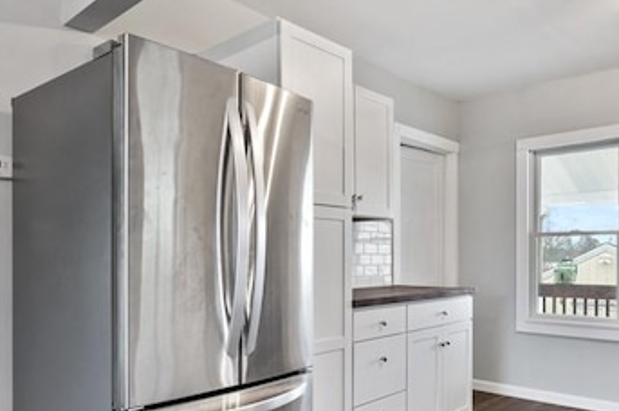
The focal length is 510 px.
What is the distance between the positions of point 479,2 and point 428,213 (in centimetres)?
187

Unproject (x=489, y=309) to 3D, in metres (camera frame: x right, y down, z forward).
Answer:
(1.56, 0.90, 4.19)

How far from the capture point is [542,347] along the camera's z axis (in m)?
3.83

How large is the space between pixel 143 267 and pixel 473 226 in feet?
11.3

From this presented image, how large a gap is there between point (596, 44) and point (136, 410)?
11.3ft

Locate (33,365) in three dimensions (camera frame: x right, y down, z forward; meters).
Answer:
(-0.99, 0.59, 1.90)

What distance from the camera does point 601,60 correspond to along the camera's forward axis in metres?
3.60

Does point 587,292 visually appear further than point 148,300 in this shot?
Yes

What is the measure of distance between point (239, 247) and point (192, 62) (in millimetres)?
596

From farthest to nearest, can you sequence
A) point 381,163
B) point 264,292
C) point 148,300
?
point 381,163, point 264,292, point 148,300

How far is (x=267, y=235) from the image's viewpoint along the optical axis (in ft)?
6.03

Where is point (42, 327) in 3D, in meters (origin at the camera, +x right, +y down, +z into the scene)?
(-0.93, 0.44, 1.86)

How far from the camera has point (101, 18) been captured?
2.30 metres

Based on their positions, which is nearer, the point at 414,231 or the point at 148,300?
the point at 148,300

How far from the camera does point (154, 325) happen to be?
1523 millimetres

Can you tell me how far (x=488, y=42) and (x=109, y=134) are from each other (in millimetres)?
2637

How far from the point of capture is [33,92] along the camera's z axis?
79.1 inches

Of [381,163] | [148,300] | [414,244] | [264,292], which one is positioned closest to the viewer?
[148,300]

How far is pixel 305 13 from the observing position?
3139mm

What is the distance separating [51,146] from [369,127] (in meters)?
1.89

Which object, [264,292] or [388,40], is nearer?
[264,292]

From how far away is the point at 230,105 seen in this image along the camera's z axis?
69.7 inches

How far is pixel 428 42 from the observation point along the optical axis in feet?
11.2
